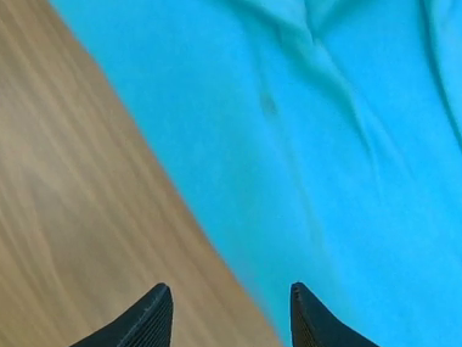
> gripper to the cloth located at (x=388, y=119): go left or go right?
right
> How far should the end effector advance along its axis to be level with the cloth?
11 centimeters
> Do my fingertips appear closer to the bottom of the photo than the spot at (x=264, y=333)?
no
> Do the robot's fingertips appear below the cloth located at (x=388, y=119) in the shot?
yes
